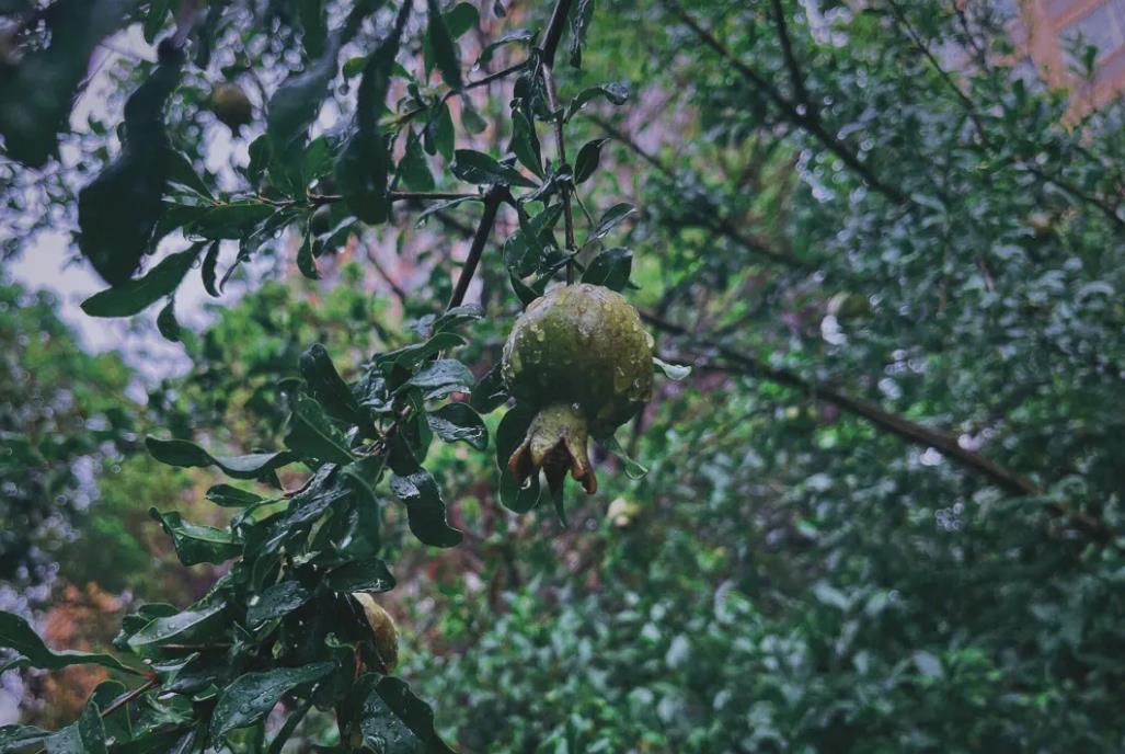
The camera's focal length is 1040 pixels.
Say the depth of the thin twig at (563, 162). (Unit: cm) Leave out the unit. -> 52.6
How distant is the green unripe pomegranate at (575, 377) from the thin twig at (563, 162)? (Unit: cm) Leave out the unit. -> 12.2
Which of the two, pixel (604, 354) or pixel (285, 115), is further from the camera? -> pixel (604, 354)
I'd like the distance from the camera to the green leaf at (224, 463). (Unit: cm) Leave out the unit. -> 45.4
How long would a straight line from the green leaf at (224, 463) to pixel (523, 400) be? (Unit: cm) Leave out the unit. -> 13.5
